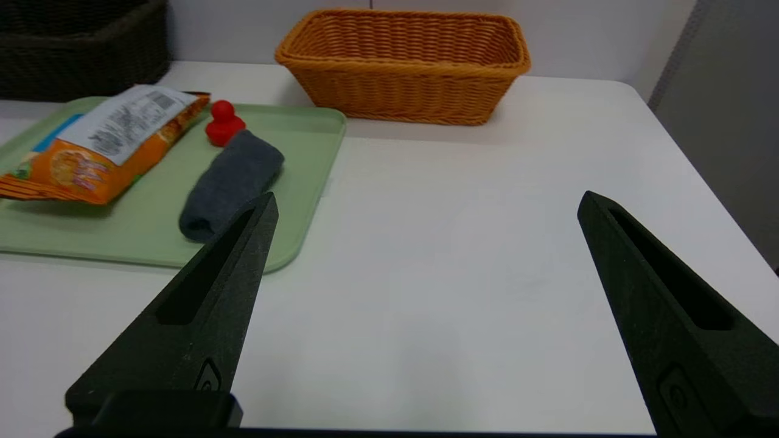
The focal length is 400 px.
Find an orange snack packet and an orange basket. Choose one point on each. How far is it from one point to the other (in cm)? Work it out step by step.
Orange snack packet: at (106, 149), depth ≈ 37.4 cm
Orange basket: at (423, 67), depth ≈ 41.5 cm
Gap across the image ≈ 32.0 cm
Depth gap = 41.5 - 37.4 = 4.1 cm
Total distance = √(gap across the image² + depth gap²) = √(32.0² + 4.1²) = 32.3 cm
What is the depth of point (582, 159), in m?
0.440
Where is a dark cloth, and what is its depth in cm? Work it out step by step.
Location: (244, 168)
Edges: (187, 237), (266, 143)
Size in pixels = √((266 - 187)² + (237 - 143)²) = 123 px
True size ≈ 11.5 cm
Depth = focal length · true size / size in pixels = 400 · 11.5 / 123 = 37.4 cm
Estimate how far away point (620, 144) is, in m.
0.463
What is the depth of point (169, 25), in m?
0.616
